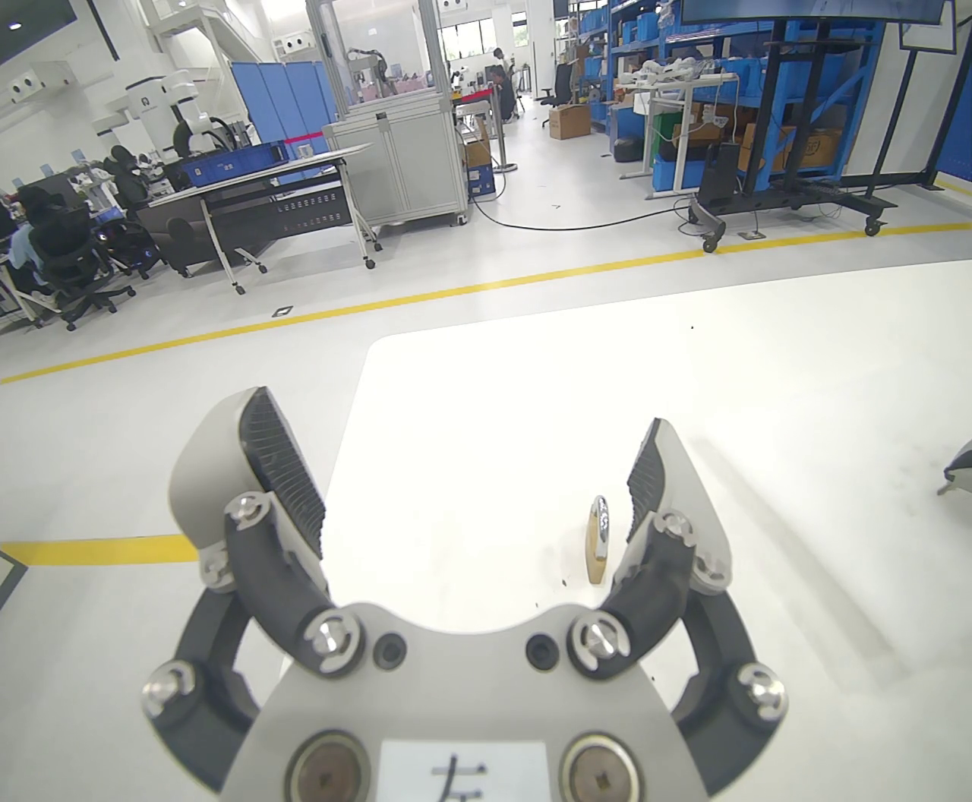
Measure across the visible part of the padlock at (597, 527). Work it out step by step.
Real size: about 6.4 cm
Endpoints: (594, 584), (599, 496)
Size in the image = sqrt((599 - 594)^2 + (584 - 496)^2) = 88 px
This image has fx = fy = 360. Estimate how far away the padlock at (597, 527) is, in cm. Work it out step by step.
Depth = focal length * real size / size in the image = 360 * 6.4 / 88 = 26.2 cm
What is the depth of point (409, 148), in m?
2.61
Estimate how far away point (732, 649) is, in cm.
7.0
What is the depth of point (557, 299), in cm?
190.4
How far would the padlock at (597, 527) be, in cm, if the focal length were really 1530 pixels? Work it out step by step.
Depth = focal length * real size / size in the image = 1530 * 6.4 / 88 = 111.3 cm
